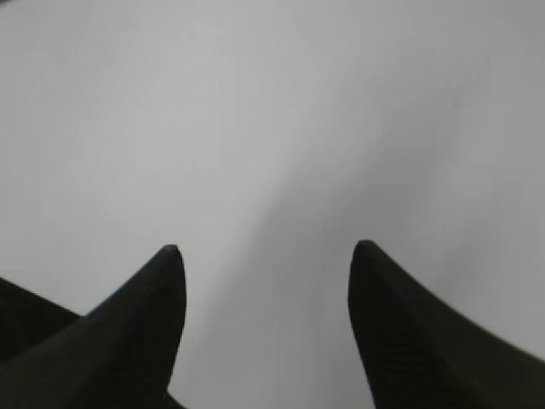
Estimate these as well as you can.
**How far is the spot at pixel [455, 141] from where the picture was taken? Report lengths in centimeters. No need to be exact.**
24

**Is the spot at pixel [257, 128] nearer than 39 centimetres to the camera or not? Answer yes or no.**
yes

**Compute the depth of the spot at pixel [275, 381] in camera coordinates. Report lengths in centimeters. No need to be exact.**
25

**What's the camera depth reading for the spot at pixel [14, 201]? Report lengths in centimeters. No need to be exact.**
23

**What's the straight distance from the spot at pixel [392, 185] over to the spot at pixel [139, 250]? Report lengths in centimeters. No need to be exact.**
15

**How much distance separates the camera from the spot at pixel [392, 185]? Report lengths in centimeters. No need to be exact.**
24

